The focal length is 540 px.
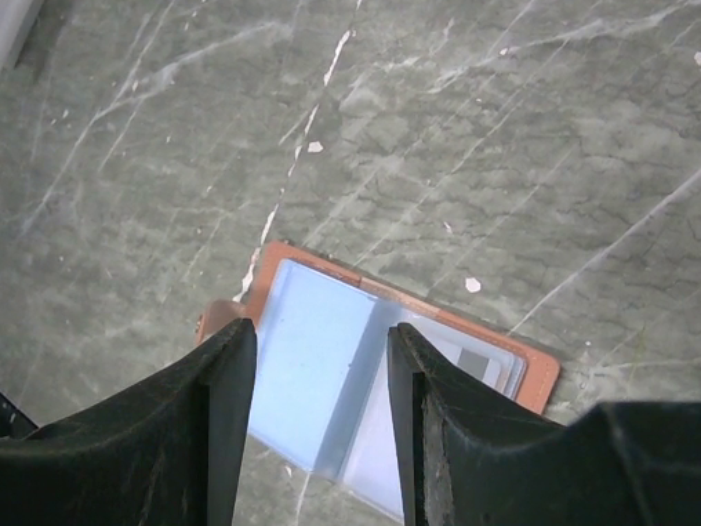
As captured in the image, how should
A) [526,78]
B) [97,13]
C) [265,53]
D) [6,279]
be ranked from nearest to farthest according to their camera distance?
[526,78]
[265,53]
[97,13]
[6,279]

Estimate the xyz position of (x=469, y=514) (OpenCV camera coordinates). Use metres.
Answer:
(0.014, 0.030, 0.064)

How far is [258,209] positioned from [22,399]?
241 millimetres

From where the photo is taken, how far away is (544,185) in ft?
0.801

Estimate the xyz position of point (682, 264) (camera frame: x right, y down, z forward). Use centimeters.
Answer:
(13.5, 0.1, 22.1)

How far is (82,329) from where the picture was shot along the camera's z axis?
0.363m

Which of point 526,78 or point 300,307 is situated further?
point 300,307

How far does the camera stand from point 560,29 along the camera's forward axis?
244mm

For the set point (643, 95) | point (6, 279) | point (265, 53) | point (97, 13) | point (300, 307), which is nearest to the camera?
point (643, 95)

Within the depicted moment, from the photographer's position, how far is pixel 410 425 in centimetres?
11.3

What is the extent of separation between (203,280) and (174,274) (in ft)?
0.076

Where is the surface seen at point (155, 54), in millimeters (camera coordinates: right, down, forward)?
(-125, -134, 344)

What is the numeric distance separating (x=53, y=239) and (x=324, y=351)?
0.763 ft

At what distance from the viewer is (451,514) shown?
0.074m

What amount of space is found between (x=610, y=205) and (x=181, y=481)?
0.685 ft

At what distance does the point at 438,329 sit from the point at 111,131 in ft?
0.841

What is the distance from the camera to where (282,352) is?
28.3cm

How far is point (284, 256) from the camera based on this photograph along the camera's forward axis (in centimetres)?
29.3

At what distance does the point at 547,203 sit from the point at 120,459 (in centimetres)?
21.8

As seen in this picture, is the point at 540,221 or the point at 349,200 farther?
the point at 349,200

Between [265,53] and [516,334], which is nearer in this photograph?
[516,334]

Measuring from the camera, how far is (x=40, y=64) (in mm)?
392

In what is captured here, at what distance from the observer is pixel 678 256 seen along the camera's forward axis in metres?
0.221
